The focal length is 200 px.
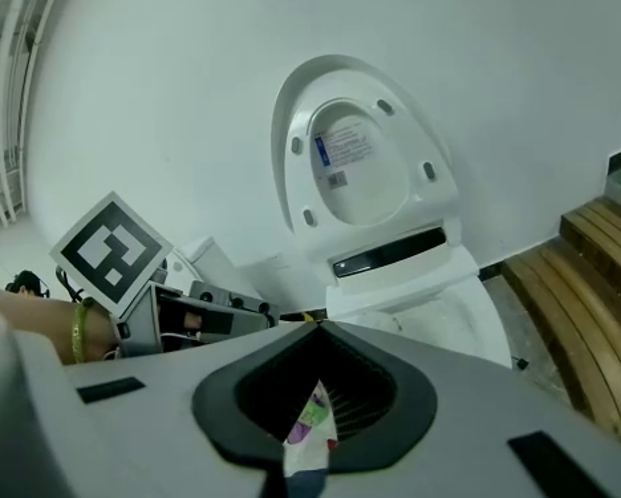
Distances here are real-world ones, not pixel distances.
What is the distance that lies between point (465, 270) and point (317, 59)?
65.2 cm

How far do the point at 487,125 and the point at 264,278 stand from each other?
1073 millimetres

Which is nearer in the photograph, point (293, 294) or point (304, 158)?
point (304, 158)

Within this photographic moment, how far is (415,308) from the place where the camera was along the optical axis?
0.555 m

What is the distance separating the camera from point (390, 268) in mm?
482

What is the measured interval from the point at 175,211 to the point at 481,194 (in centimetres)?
124.4

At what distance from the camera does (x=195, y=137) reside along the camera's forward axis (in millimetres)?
608

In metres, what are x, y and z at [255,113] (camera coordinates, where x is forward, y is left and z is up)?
(0.535, 0.179, 0.420)

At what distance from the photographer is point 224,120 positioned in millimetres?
560

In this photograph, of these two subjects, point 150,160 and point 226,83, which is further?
point 150,160

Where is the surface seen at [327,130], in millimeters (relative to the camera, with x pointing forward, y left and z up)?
(464, -41, 306)

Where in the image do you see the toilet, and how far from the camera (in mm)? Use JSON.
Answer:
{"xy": [422, 284], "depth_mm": 464}

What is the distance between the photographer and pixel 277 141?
454mm

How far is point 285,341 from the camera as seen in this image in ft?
0.293

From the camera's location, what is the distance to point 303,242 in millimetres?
493

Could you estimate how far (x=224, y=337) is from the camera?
16.6 centimetres

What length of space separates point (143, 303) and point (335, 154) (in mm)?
500

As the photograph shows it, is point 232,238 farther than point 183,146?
Yes
